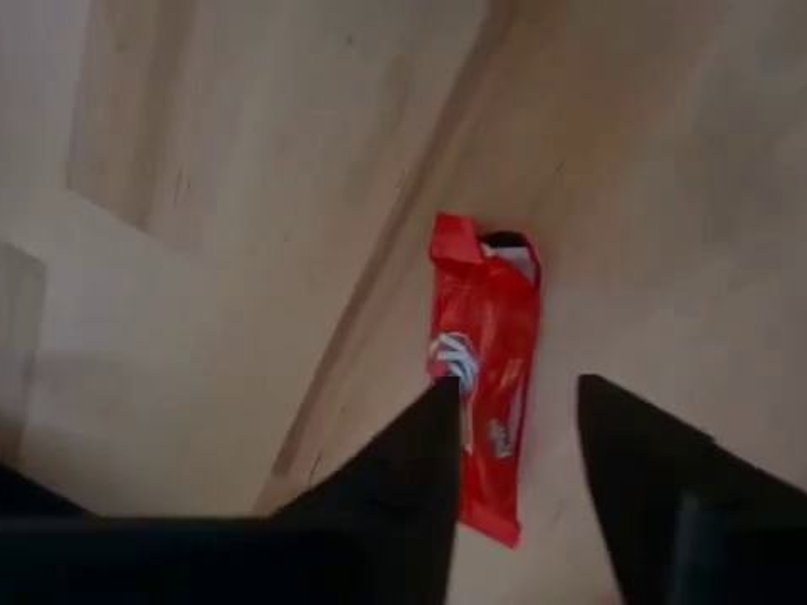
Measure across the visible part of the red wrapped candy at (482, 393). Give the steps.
Real size ≈ 7.3 cm
Edges: (481, 533), (485, 234)
Size in pixels = sqrt((485 - 481)^2 + (533 - 234)^2) = 299 px
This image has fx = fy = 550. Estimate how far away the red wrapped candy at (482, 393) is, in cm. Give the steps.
Distance from the camera = focal length * real size / size in pixels = 550 * 7.3 / 299 = 13.4 cm
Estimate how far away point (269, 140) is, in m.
0.138
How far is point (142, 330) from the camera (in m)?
0.168
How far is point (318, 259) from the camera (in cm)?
14.8
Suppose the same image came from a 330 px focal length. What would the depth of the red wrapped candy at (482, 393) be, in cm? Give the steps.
Distance from the camera = focal length * real size / size in pixels = 330 * 7.3 / 299 = 8.1 cm
